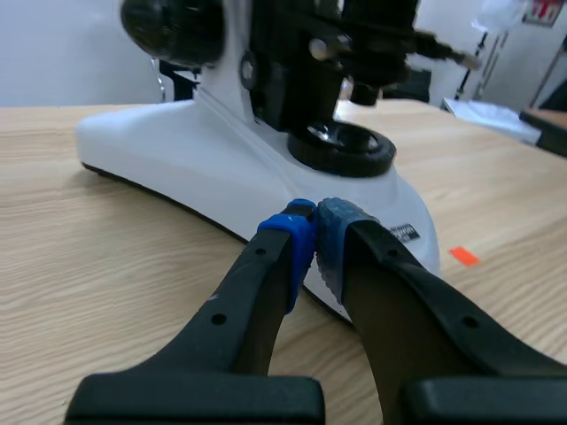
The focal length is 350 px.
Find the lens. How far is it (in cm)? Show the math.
Pixel: (345, 147)
Edges: (288, 135), (392, 161)
Size in the image = √((392 - 288)² + (161 - 135)²) = 107 px
Real size ≈ 6.0 cm
Distance from the camera = focal length × real size / size in the image = 350 × 6.0 / 107 = 19.6 cm
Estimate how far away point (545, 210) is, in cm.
37.8
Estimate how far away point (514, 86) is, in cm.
228.0
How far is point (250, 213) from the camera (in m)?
0.211
